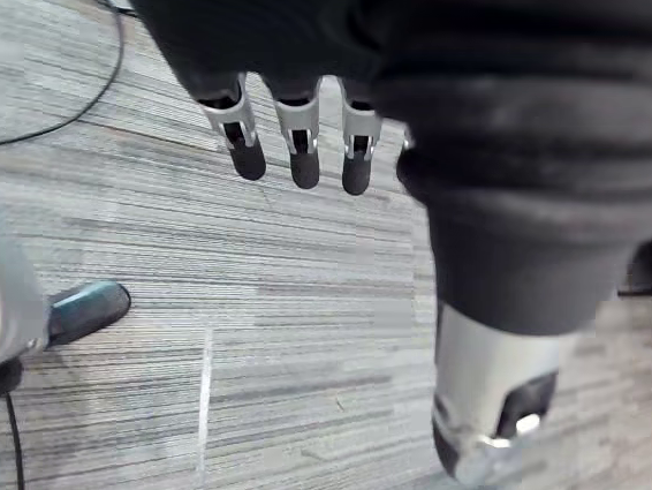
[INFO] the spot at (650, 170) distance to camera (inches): 1.9
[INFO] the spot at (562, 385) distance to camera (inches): 40.8
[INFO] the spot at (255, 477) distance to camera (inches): 23.1
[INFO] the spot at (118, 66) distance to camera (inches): 24.0
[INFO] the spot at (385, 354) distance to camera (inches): 29.5
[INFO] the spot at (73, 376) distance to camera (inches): 19.8
